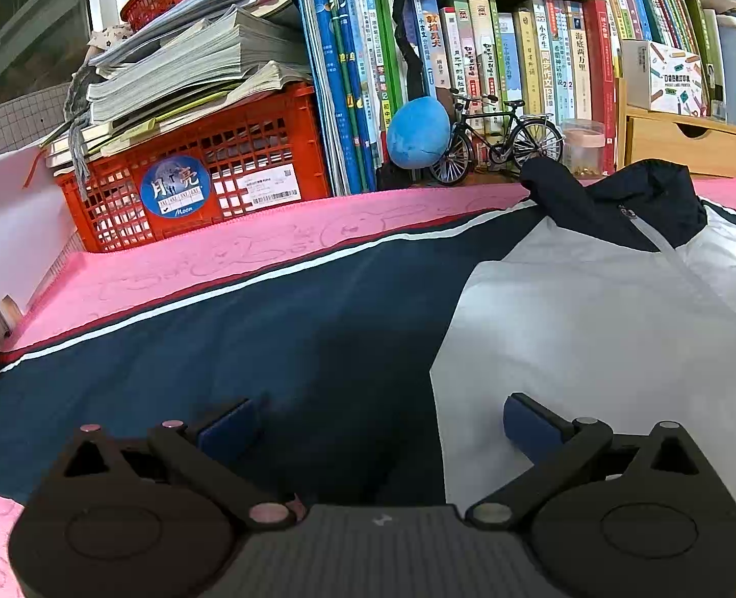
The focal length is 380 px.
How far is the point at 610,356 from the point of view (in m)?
0.143

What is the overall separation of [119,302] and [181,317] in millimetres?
112

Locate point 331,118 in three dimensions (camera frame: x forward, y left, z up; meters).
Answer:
(0.362, 0.039, 0.186)

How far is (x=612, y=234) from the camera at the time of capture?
9.21 inches

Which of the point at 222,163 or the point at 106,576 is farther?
the point at 222,163

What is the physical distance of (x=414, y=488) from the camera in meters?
0.115

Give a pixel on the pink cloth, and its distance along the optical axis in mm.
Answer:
(220,254), 335 mm

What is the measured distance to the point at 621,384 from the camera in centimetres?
13.0

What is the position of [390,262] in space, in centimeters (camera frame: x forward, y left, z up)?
(23.4, -1.4, 2.3)

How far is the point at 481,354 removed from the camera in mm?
159

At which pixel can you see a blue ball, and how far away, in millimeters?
[417,131], 345 millimeters

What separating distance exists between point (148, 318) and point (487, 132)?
15.15 inches

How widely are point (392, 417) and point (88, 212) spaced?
1.610 feet

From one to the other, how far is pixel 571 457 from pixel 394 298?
14.1 cm

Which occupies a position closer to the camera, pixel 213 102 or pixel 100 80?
pixel 213 102

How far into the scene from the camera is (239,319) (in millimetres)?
225

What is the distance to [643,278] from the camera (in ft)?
0.614

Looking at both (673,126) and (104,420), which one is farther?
(673,126)

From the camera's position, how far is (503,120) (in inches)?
15.11

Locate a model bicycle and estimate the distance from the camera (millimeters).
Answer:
[495, 142], 391 millimeters
